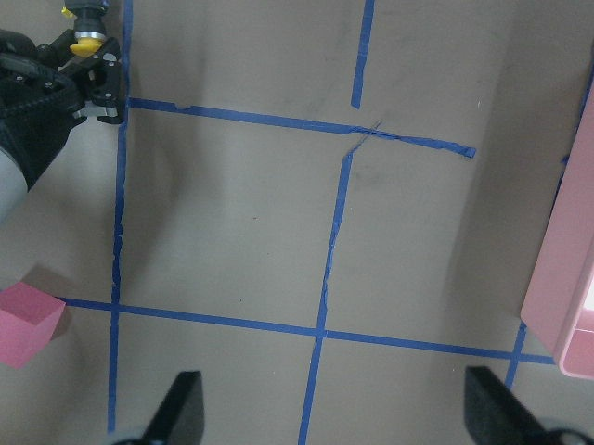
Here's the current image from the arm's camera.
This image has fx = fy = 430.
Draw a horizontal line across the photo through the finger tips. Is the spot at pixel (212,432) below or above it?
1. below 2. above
1. below
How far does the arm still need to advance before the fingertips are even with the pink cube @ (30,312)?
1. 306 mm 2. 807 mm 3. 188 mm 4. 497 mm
1. 306 mm
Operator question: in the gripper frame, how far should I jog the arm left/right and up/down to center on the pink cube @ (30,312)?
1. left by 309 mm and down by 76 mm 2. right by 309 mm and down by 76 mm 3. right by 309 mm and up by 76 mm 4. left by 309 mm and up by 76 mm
1. left by 309 mm and down by 76 mm
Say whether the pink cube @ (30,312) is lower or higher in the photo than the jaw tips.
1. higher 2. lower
1. higher
